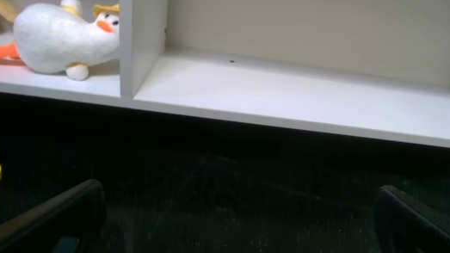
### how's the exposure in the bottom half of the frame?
very dark, little detail

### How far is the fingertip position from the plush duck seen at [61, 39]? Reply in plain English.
Something like 28.3 cm.

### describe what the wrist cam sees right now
A white shelf with a vertical divider runs across the top, with a white plush bird lying in the left section and the right section mostly empty. Below the shelf is a dark area. Two dark gripper fingers show at the bottom left and right corners.

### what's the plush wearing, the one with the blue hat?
The plush's hat is yellow, not blue.

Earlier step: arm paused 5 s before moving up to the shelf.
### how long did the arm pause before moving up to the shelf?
5 s

